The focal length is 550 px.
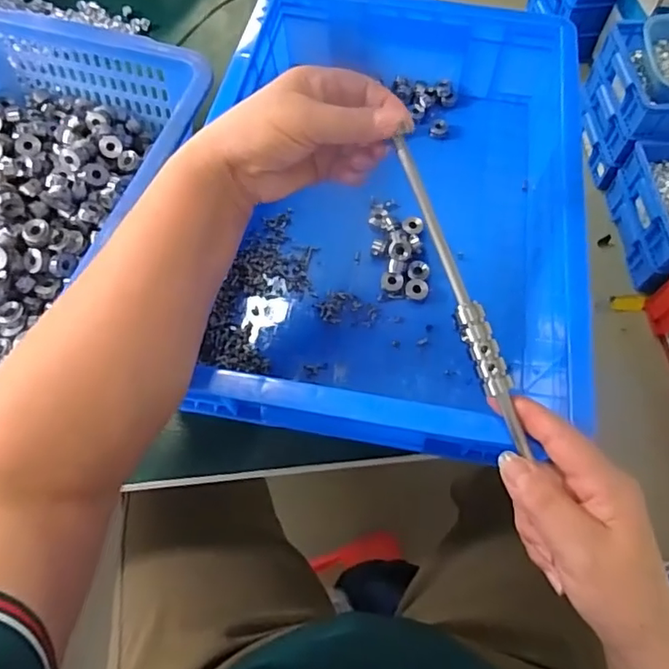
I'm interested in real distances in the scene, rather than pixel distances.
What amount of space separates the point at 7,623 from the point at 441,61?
54.9 centimetres

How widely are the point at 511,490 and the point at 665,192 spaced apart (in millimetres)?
1190

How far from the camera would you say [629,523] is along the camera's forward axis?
29.5cm

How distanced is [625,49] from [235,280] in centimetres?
133.5

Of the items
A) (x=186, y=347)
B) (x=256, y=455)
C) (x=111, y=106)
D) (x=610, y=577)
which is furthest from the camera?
(x=111, y=106)

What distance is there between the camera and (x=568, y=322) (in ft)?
1.183

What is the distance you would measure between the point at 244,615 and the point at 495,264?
1.274 ft

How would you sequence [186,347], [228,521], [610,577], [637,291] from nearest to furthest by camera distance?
[610,577] < [186,347] < [228,521] < [637,291]

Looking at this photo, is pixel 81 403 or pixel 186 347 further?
pixel 186 347

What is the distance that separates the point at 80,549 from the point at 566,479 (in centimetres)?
26.0

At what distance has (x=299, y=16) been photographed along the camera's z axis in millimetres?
511

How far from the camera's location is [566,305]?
36.3cm

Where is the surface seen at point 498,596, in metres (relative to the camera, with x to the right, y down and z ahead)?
(0.166, 0.252, 0.586)

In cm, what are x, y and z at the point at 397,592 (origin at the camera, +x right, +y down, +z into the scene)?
(7.5, 28.2, 67.1)

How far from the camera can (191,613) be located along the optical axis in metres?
0.540

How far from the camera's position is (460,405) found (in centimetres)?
43.8

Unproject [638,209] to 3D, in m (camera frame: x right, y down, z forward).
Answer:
(0.752, -0.312, 1.274)

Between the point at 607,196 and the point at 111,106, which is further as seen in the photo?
the point at 607,196

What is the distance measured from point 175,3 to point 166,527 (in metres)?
0.626

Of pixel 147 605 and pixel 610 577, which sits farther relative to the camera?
pixel 147 605

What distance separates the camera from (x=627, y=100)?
1254 mm

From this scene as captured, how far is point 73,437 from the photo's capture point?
0.295 m

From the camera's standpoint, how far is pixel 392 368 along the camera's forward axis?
1.504ft
